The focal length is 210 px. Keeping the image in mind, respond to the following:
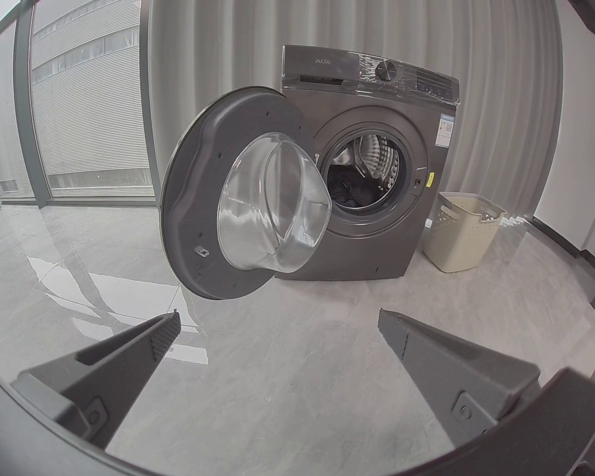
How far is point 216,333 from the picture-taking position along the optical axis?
25.45 inches

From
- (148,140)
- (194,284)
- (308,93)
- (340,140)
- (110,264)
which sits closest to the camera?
(194,284)

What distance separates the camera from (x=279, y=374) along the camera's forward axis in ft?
1.853

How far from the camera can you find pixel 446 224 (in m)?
0.923

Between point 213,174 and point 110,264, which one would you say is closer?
point 213,174

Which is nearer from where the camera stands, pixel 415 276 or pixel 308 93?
pixel 308 93

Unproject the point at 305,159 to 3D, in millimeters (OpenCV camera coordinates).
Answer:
(20, -168, 430)

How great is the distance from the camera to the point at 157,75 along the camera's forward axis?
28.03 inches

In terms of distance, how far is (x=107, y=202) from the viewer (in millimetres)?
1264

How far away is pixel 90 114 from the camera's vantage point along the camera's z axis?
0.896 metres

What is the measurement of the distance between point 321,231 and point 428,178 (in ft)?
1.596

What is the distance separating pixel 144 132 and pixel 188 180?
1.330m

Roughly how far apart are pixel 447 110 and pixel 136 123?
167.3cm

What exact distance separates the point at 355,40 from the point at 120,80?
145.1cm

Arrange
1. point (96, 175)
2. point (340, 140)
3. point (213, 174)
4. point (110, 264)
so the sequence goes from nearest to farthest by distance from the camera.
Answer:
point (213, 174), point (340, 140), point (110, 264), point (96, 175)

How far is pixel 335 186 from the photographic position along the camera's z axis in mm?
861

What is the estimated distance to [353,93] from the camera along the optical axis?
19.39 inches

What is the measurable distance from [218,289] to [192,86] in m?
1.015

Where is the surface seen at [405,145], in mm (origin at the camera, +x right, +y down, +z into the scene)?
(357, -286, 599)

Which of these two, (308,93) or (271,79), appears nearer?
(308,93)

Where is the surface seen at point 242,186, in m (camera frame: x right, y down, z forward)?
(-0.086, -0.082, 0.315)

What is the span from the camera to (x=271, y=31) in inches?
27.07

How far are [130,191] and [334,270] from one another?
5.318ft
